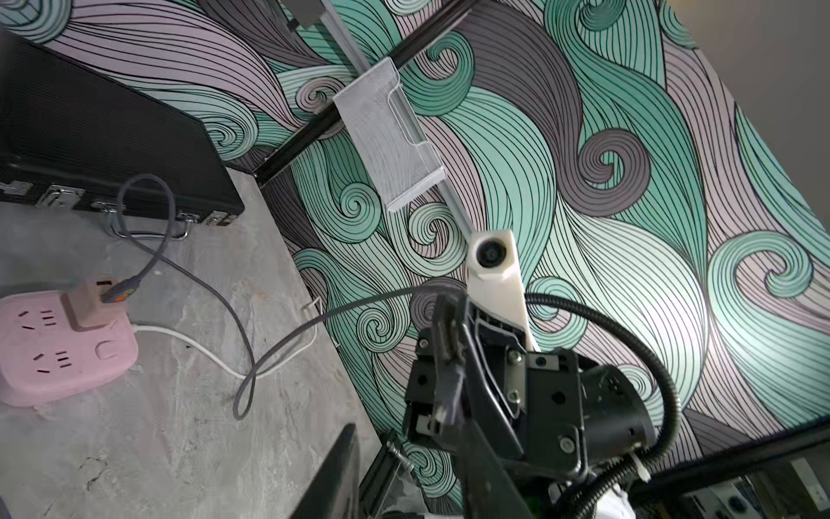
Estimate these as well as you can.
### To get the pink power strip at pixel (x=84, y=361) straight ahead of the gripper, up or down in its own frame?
down

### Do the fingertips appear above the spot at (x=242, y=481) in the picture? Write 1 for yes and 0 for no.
1

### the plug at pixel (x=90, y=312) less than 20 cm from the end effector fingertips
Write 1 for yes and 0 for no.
0

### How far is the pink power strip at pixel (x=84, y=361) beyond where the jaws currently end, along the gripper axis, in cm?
about 15.6 cm

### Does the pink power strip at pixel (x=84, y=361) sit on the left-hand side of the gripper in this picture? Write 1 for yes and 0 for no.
1

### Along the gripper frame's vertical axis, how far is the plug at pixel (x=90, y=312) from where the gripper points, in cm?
7.9 cm down

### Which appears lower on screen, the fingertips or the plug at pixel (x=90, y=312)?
the fingertips

